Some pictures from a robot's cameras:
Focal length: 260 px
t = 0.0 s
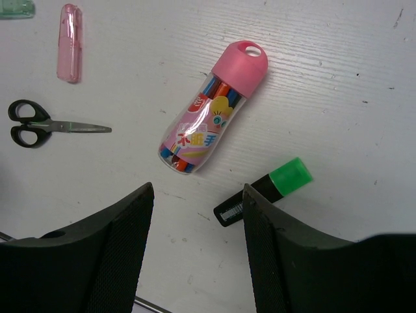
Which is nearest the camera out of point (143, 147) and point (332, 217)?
When point (143, 147) and point (332, 217) are compared by distance to the camera, the closer is point (332, 217).
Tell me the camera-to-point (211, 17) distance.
From the viewpoint of this photo, point (211, 17) is 0.252 m away.
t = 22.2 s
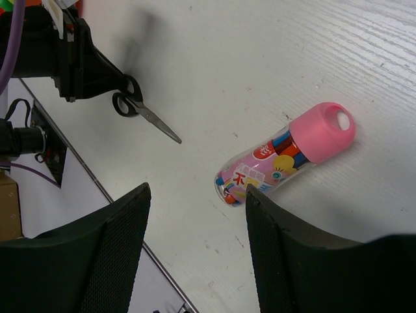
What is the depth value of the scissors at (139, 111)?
The scissors at (139, 111) has a depth from the camera of 0.380 m.
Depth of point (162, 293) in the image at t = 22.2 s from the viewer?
Seen from the camera, point (162, 293) in the image at t = 22.2 s lies at a depth of 0.409 m.
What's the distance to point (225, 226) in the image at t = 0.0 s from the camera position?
The range from the camera to point (225, 226) in the image at t = 0.0 s is 0.274 m.
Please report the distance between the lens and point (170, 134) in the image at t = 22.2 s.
Looking through the camera, point (170, 134) in the image at t = 22.2 s is about 0.350 m away.
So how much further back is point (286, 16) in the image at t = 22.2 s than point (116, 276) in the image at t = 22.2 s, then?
From the viewpoint, point (286, 16) in the image at t = 22.2 s is farther than point (116, 276) in the image at t = 22.2 s by approximately 0.142 m.
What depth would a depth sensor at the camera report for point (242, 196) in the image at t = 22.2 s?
Relative to the camera, point (242, 196) in the image at t = 22.2 s sits at a depth of 0.244 m.
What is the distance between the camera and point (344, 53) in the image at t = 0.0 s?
From where the picture was taken, point (344, 53) in the image at t = 0.0 s is about 0.222 m away.
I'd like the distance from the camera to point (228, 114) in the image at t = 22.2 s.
The camera is separated from point (228, 114) in the image at t = 22.2 s by 0.290 m.
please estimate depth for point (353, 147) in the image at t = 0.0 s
Measured from the camera, point (353, 147) in the image at t = 0.0 s is 0.233 m away.
